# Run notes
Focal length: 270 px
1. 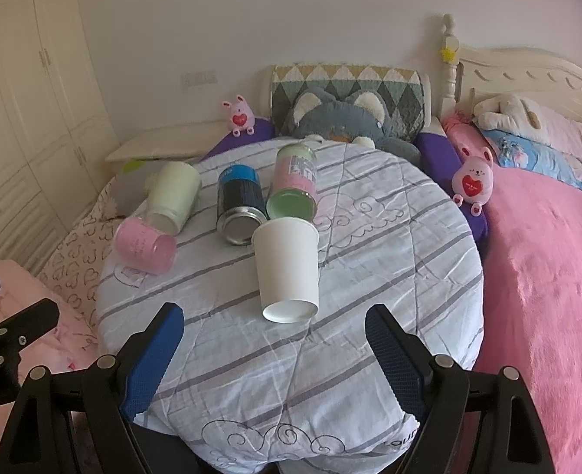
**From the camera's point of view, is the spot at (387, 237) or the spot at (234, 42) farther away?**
The spot at (234, 42).

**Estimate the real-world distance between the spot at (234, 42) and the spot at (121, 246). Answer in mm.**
1299 millimetres.

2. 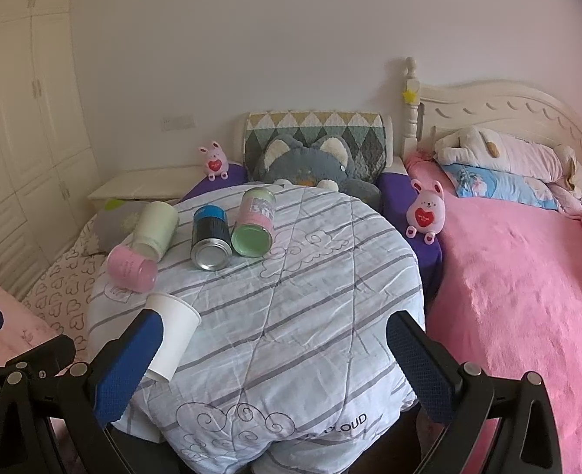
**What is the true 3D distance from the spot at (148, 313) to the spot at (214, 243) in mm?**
293 millimetres.

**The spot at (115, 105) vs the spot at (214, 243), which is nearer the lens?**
The spot at (214, 243).

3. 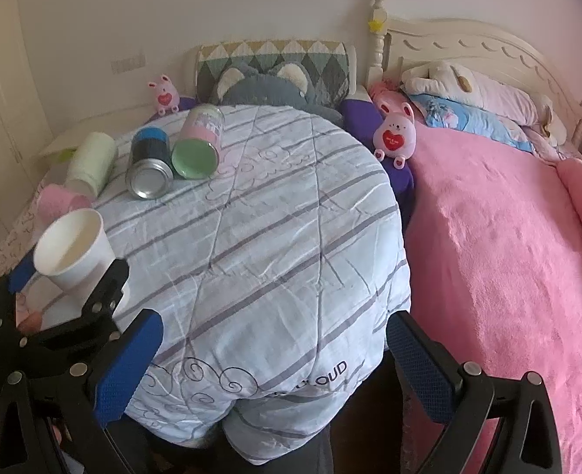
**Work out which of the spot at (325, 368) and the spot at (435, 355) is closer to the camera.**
The spot at (435, 355).

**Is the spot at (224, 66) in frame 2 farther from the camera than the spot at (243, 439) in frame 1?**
Yep.

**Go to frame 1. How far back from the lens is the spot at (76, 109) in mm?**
1281 millimetres.

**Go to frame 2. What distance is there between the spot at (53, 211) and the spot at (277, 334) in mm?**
2015 millimetres.

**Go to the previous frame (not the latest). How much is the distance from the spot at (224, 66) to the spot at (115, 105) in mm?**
900 millimetres.

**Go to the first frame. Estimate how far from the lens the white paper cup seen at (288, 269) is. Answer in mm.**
245 millimetres.

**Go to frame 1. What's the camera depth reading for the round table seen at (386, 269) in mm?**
293 millimetres.

